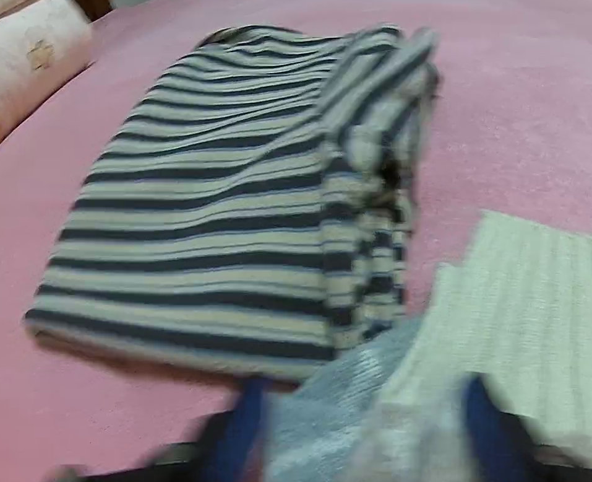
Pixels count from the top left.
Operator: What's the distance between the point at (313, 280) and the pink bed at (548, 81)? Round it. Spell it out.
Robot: Twenty-nine centimetres.
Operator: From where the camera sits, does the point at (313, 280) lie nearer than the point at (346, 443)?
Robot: No.
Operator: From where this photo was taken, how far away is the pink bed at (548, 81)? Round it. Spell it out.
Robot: Twenty-six centimetres.
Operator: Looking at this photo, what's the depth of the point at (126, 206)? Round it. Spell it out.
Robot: Twenty centimetres.
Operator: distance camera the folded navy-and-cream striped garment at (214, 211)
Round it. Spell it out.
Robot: Seventeen centimetres.
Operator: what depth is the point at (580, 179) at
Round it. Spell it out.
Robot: Seventeen centimetres.
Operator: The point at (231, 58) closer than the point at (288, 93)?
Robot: No.
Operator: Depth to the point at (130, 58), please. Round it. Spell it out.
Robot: Sixty-one centimetres.
